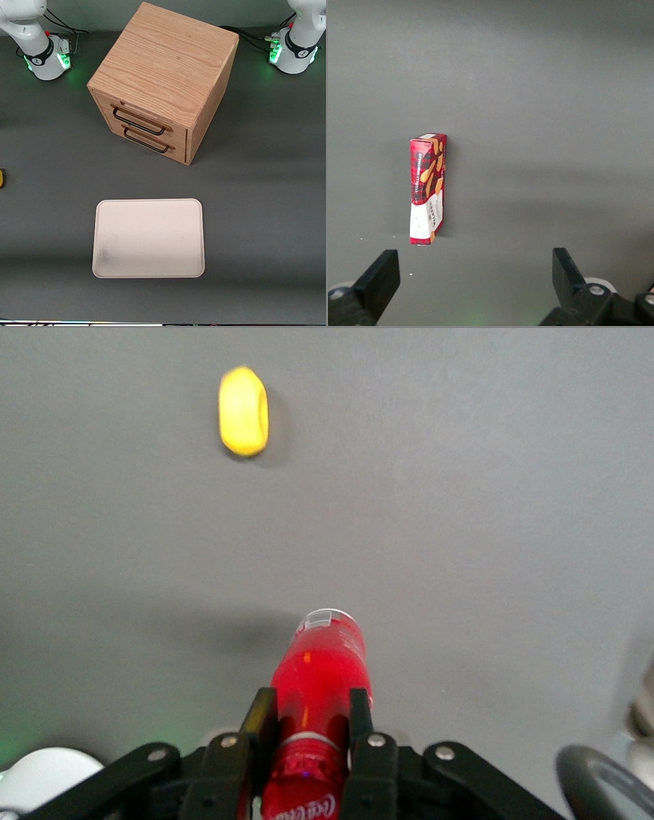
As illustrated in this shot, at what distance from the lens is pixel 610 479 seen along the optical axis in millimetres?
446

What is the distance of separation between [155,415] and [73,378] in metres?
0.093

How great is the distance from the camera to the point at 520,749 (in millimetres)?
514

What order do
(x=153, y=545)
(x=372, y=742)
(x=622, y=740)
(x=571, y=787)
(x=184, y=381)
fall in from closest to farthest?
(x=372, y=742), (x=571, y=787), (x=184, y=381), (x=153, y=545), (x=622, y=740)

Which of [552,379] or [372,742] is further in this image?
[552,379]

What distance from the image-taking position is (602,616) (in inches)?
18.85

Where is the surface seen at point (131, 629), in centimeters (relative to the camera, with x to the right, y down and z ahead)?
(-24.3, 6.7, 47.4)

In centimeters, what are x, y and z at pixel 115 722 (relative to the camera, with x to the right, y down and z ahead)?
(-27.7, 18.8, 49.8)

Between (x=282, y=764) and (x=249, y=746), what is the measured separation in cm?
1.2

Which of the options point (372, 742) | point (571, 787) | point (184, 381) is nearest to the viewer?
point (372, 742)

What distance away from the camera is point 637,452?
1.445 feet

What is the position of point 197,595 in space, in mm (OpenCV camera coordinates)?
(-160, 24, 466)

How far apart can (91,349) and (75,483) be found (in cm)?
14.1

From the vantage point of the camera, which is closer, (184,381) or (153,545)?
(184,381)

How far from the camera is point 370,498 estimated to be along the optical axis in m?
0.447

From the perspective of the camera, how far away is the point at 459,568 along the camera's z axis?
464 millimetres

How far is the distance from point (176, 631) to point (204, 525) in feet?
0.440

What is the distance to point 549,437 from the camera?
17.16 inches

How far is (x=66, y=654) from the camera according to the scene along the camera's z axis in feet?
1.572

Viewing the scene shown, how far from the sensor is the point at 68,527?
0.449 m

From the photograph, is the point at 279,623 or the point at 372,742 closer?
the point at 372,742

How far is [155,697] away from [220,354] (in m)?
0.407

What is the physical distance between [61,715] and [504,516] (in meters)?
0.596
